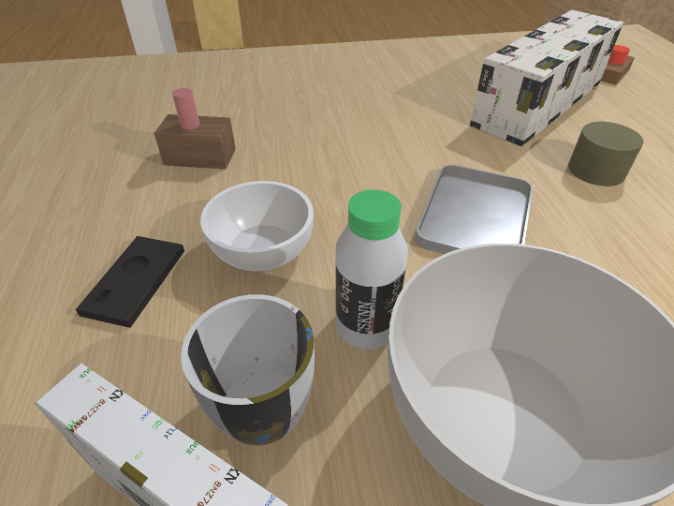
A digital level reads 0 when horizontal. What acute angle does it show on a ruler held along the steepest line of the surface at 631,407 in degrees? 61
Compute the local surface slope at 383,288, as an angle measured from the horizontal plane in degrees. 90
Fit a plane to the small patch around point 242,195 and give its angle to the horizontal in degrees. 84
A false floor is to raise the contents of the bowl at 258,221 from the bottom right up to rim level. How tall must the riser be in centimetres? 3.4
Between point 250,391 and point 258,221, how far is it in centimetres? 16.3
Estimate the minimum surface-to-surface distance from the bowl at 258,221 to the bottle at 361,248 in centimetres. 4.9
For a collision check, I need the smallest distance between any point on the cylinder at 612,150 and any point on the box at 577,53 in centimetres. 5.0
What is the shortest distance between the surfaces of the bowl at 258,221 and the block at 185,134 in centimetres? 8.4
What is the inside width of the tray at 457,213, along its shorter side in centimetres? 8.4
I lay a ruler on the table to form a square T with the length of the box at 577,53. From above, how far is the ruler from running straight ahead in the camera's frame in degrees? 47
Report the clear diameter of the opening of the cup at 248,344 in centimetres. 6.3
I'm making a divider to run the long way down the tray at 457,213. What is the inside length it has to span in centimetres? 11.5
